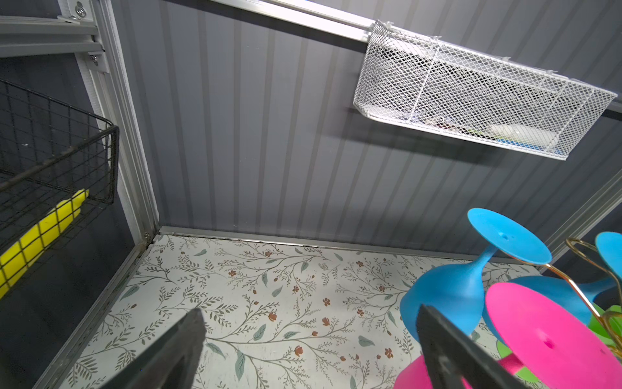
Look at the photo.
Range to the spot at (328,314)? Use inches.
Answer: The camera is 17.4 inches from the spot at (328,314).
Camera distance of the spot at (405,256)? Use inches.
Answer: Approximately 24.4 inches.
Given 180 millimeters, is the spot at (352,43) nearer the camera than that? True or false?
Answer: False.
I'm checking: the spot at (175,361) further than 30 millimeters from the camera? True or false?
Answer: True.
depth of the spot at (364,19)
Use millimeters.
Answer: The spot at (364,19) sits about 353 millimeters away.
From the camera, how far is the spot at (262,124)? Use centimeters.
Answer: 44.9 centimeters, roughly.
